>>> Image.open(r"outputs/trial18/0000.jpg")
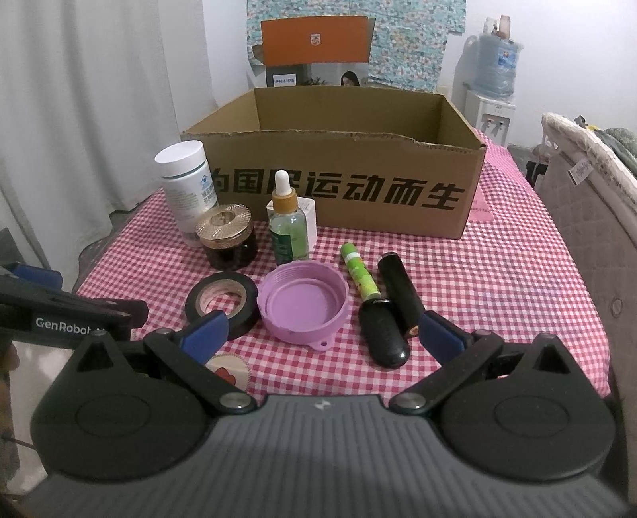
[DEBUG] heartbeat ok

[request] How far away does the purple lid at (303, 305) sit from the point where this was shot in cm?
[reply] I'd estimate 25.1 cm.
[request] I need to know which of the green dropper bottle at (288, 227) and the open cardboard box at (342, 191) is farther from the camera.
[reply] My answer is the open cardboard box.
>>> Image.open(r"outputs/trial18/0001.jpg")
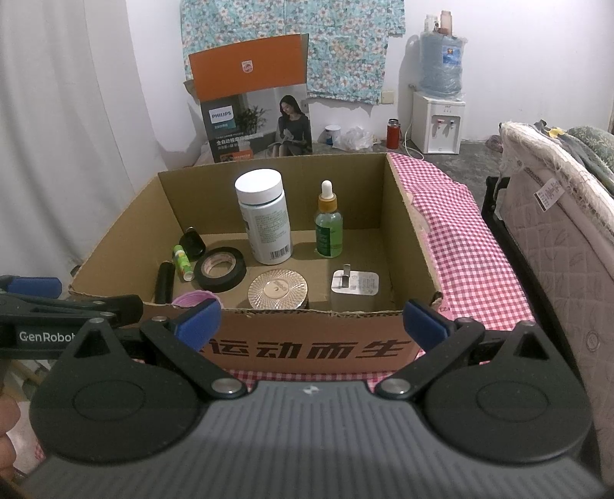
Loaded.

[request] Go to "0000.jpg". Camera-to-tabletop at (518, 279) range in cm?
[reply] Roughly 26.2 cm from the viewpoint.
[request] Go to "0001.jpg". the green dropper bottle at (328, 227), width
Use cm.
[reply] Around 3.3 cm, I'd say.
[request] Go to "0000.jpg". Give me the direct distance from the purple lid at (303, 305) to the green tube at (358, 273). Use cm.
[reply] I get 5.6 cm.
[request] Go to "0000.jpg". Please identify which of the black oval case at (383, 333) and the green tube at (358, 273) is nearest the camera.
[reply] The black oval case, it seems.
